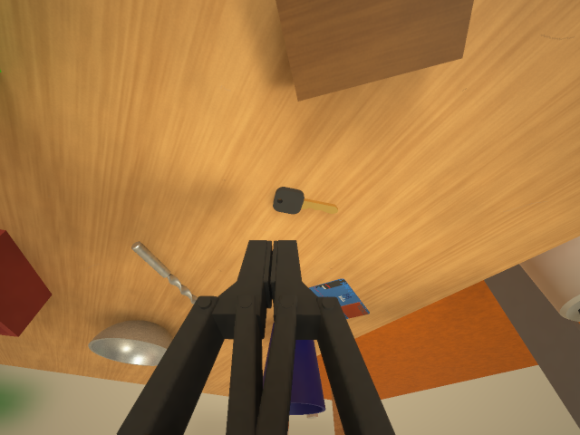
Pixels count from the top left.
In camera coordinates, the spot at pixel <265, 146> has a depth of 5.6 in.
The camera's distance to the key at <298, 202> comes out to 6.6 in.
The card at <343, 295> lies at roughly 10.2 in from the camera.
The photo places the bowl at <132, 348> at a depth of 13.3 in.
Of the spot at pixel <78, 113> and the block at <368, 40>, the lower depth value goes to the block at <368, 40>.
